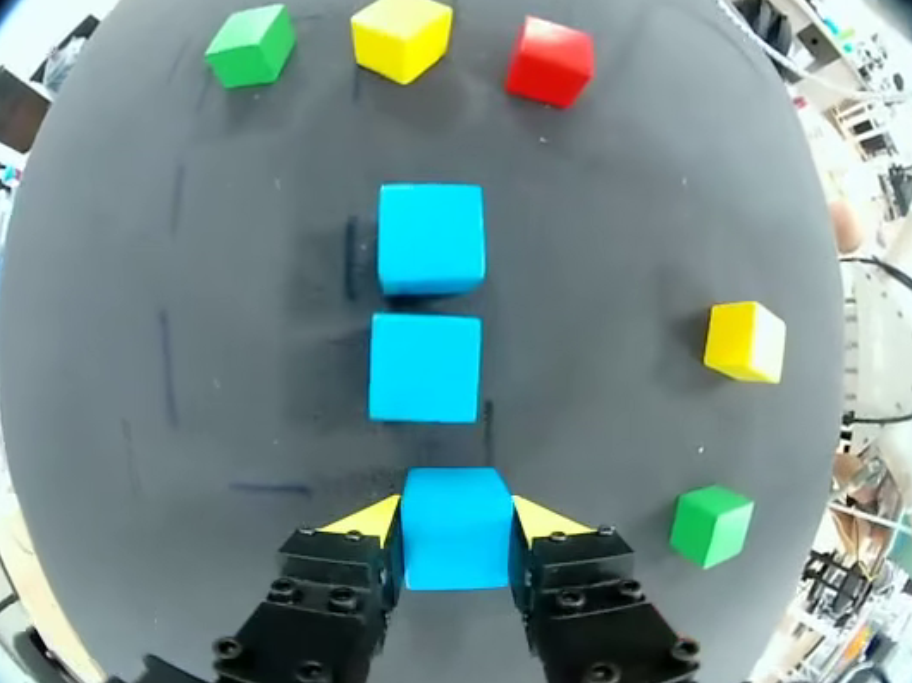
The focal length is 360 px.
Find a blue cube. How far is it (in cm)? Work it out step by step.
Location: (429, 222)
Opposite edges: (379, 239), (484, 239)
Span in pixels = 484 − 379 = 105 px
Real span ≈ 3.0 cm
Depth = focal length × real span ÷ span in pixels = 360 × 3.0 ÷ 105 = 10.3 cm
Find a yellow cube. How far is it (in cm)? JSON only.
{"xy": [745, 338], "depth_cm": 11.9}
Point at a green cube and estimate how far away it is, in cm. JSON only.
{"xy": [711, 515], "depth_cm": 12.2}
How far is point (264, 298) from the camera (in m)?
0.121
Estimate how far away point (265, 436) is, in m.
0.122
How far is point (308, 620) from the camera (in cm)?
5.3
